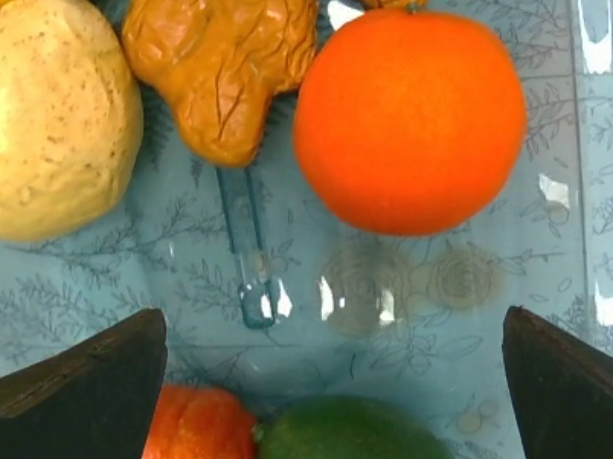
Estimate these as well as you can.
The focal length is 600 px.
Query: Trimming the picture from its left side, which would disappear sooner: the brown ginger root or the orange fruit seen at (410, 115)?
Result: the brown ginger root
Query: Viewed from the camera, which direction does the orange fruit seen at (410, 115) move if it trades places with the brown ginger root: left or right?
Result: left
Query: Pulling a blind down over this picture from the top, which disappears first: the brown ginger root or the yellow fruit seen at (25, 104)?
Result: the brown ginger root
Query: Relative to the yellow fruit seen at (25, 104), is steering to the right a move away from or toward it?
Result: away from
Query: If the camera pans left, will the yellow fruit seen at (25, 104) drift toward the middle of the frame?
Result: yes
